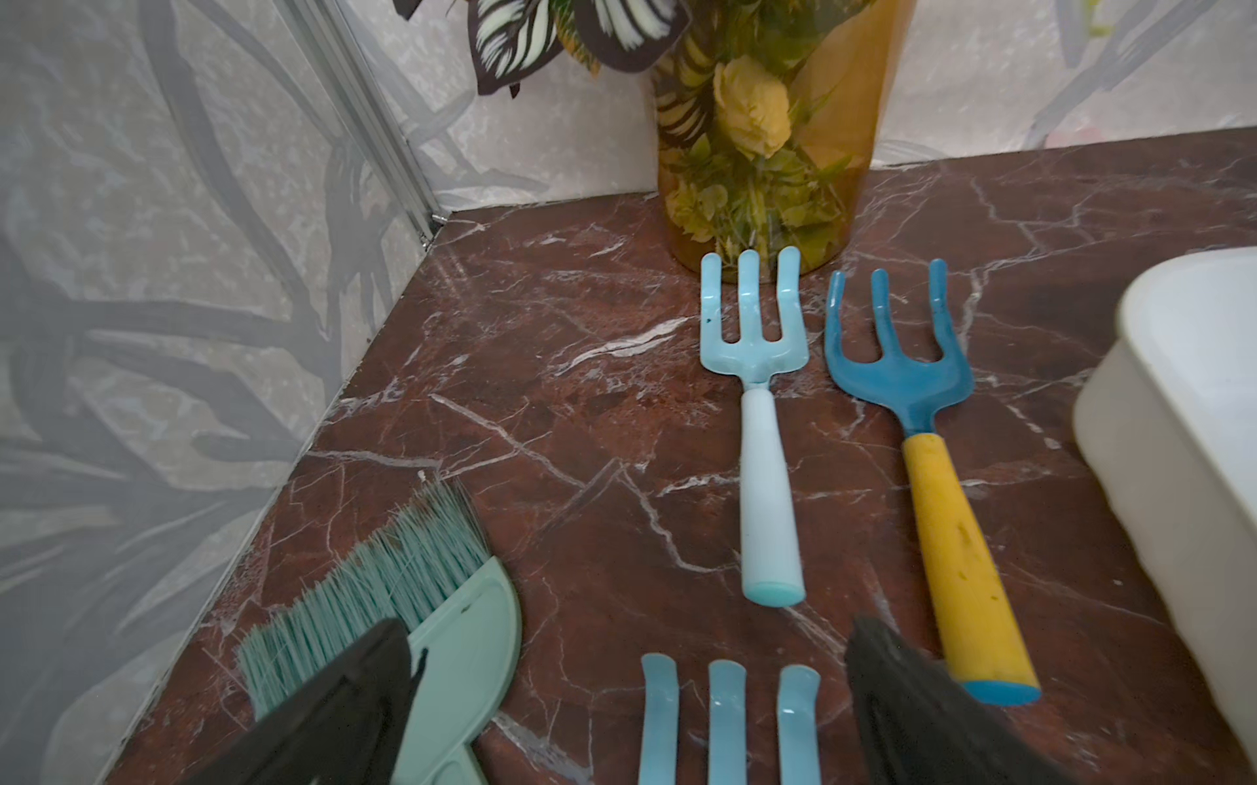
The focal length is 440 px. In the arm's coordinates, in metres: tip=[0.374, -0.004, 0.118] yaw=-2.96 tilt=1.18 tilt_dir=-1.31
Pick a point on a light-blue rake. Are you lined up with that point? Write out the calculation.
Light-blue rake: at (728, 721)
Where the gripper would land if lowered straight down: (676, 708)
Error right in the picture ≈ 0.020 m
Error up in the picture ≈ -0.004 m
Picture right, in the arm's axes = (cos(yaw), sin(yaw)) = (cos(-2.96), sin(-2.96)) = (-0.984, -0.181)
Picture up, in the arm's axes = (-sin(yaw), cos(yaw)) = (0.181, -0.984)
Move = error right × picture right + error up × picture up = 0.020 × (-0.984, -0.181) + (-0.004) × (0.181, -0.984) = (-0.020, 0.000) m
Target = tip + move = (0.374, -0.004) + (-0.020, 0.000) = (0.354, -0.004) m
Distance to move = √((-0.020)² + 0.000²) = 0.02000 m
Lined up (within 0.02 m)? 0.02000 ≥ 0.02, so no
